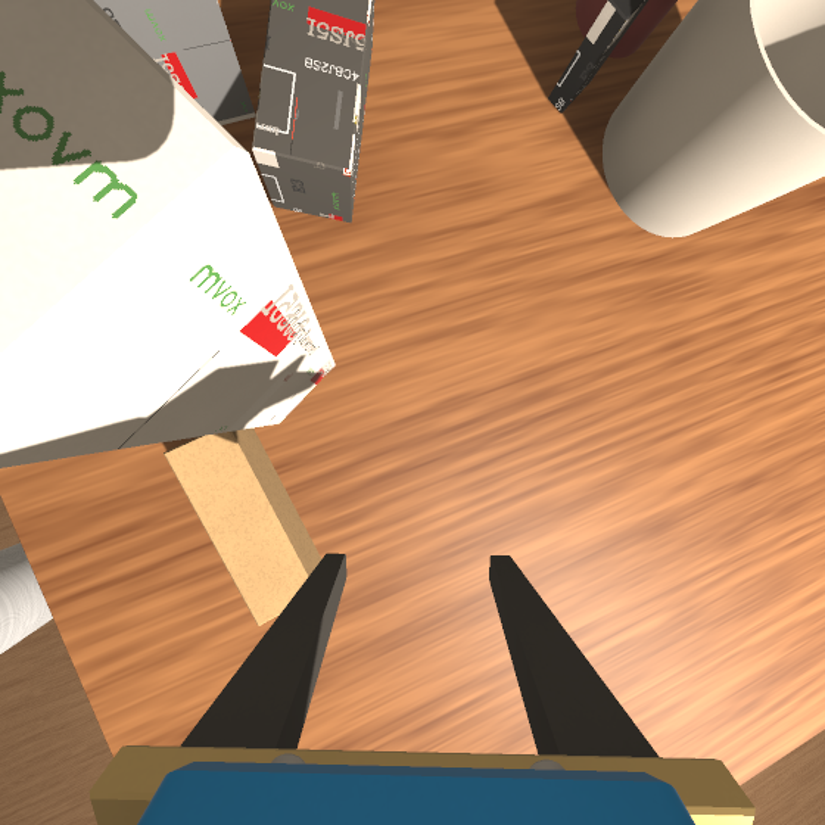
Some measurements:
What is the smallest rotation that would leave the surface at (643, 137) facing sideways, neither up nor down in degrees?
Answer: 5
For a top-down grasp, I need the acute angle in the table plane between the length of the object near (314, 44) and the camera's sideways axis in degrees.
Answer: 83
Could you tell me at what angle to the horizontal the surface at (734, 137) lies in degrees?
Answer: 87
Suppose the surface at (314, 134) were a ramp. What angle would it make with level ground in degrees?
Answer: 0
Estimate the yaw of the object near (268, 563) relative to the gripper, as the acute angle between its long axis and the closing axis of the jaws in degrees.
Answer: 64
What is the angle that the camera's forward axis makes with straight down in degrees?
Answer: 10
